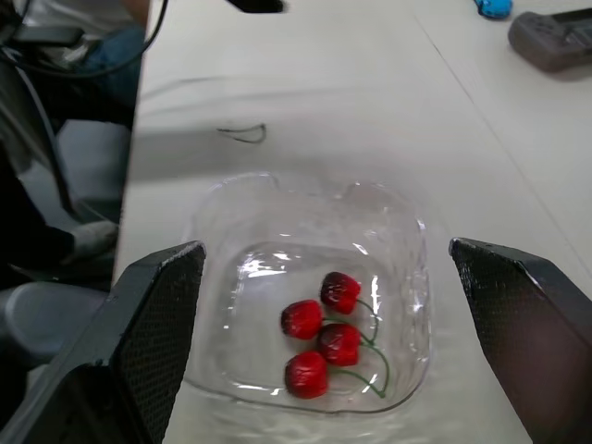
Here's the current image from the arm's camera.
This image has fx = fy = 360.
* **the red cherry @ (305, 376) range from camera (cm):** 23.0
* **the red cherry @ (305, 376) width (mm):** 28
